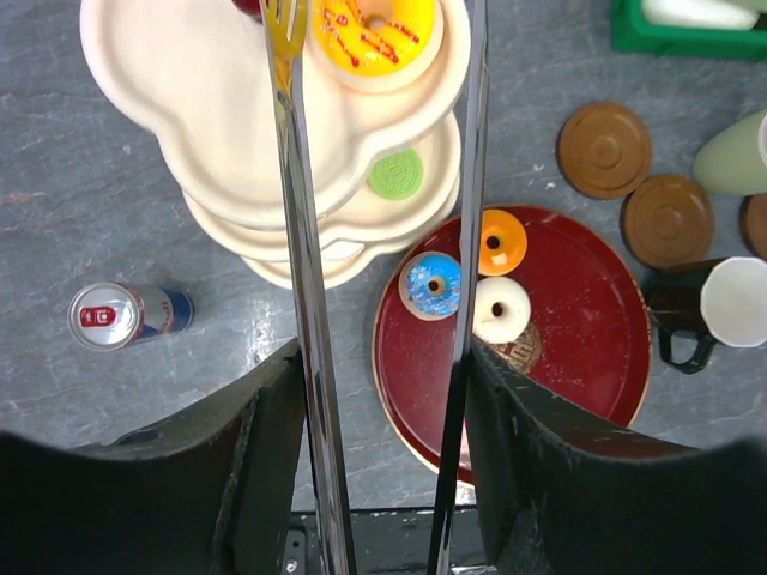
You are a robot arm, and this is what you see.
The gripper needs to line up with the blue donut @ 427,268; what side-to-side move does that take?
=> right: 39 mm
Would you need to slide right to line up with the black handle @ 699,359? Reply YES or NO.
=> YES
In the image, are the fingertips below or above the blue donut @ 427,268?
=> below
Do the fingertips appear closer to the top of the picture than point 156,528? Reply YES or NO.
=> YES
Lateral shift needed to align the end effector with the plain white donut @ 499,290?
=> right: 114 mm
